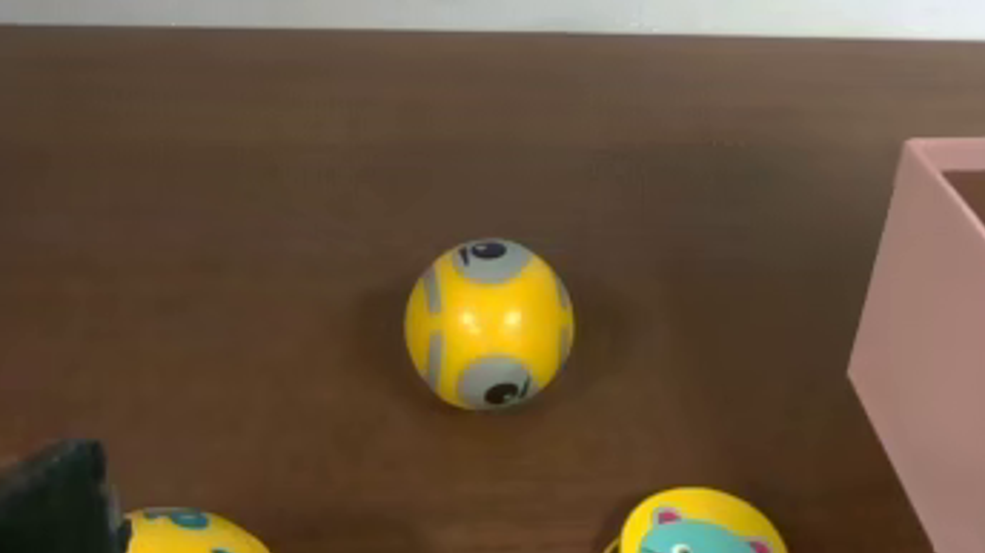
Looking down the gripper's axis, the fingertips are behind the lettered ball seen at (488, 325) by 7.0 inches.
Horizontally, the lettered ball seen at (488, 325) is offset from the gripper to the left.
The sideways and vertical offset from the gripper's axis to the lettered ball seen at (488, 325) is 1.0 inches left and 4.4 inches down.
